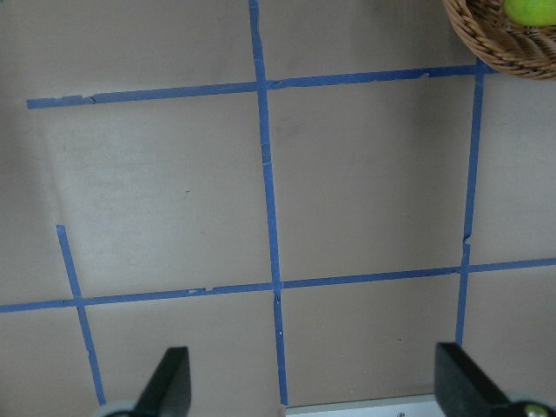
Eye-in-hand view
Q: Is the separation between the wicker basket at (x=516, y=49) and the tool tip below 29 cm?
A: no
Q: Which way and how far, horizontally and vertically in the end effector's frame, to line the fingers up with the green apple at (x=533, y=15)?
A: right by 21.2 cm / up by 20.6 cm
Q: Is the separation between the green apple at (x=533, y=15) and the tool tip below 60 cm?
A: yes
